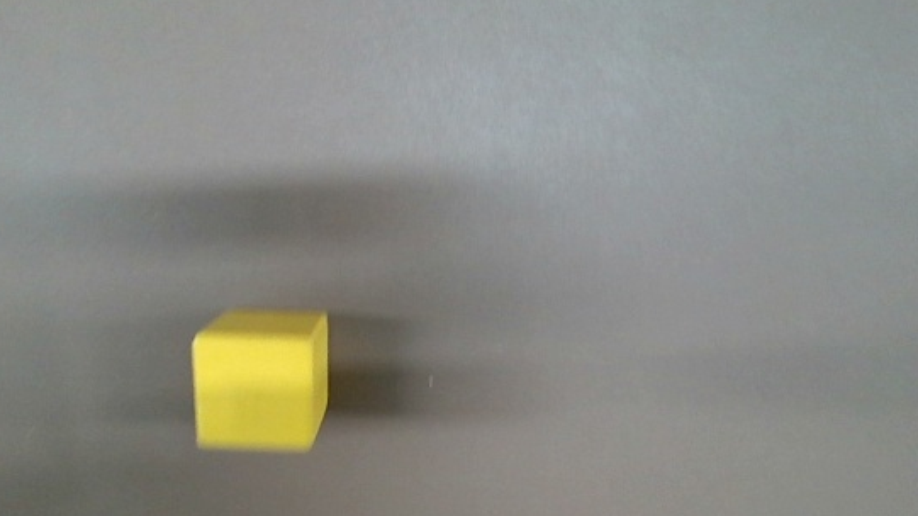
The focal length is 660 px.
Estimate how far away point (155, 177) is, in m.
0.310
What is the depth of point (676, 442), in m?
0.336
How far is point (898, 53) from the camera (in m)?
0.294
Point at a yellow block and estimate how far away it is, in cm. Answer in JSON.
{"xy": [260, 360], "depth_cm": 28.0}
